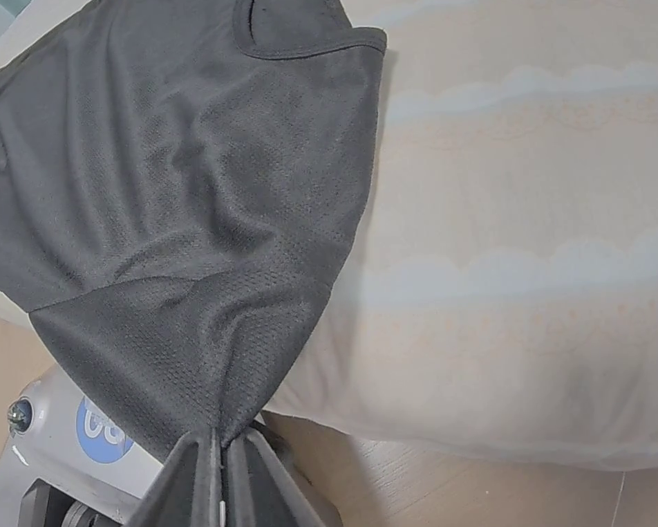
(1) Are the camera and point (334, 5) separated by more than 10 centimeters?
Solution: yes
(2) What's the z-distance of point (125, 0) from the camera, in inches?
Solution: Depth: 11.3 inches.
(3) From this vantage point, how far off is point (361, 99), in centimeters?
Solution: 15.1 centimeters from the camera.
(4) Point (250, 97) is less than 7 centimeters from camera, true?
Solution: no
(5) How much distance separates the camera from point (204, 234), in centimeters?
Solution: Close to 14.7 centimeters.
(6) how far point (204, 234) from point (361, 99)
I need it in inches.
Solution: Around 3.5 inches.
